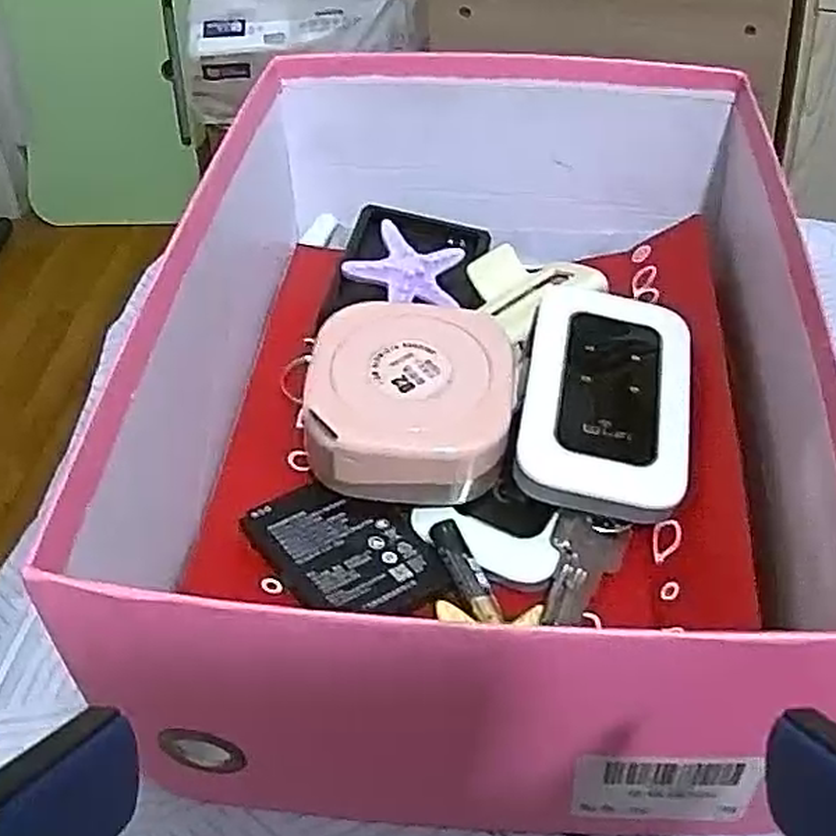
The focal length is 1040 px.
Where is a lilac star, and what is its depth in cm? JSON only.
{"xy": [413, 273], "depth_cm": 42.6}
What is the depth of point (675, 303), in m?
0.413
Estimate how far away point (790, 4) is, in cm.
109.7
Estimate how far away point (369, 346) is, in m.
0.362
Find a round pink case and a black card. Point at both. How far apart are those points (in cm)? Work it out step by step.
Round pink case: at (406, 399), depth ≈ 34.8 cm
Black card: at (336, 551), depth ≈ 35.1 cm
Difference in the image plane ≈ 5.6 cm
Depth difference = 35.1 − 34.8 = 0.3 cm
Distance = √(difference in the image plane² + depth difference²) = √(5.6² + 0.3²) = 5.6 cm
